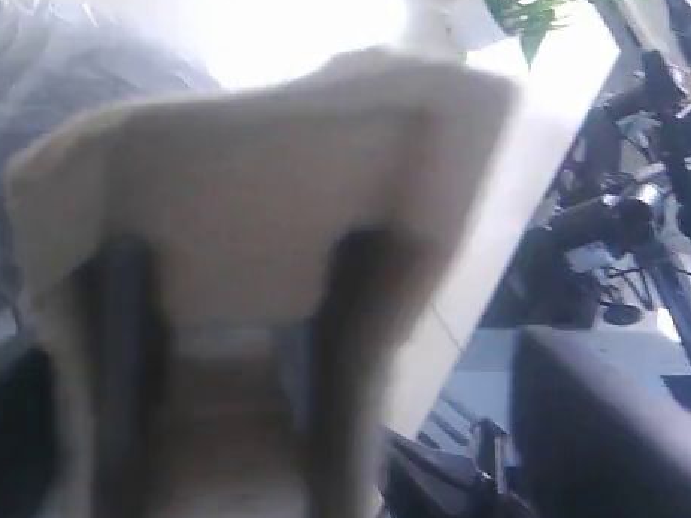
Check whether the distance from the camera to pixel (252,12) exceeds 69 in.
(a) No
(b) Yes
-> (a)
Is pixel (554,153) or is pixel (51,90) the farther one from the camera?
(a) pixel (51,90)
(b) pixel (554,153)
-> (b)
Is pixel (472,314) more distant from the camera than 20 in?
(a) No
(b) Yes
-> (b)
Please compute the straight-line distance between pixel (582,23) and pixel (51,90).
(a) 26.9 in
(b) 52.9 in
-> (b)
How far from the camera would you say pixel (84,3) is?
(a) 42.0 in
(b) 24.3 in
-> (b)
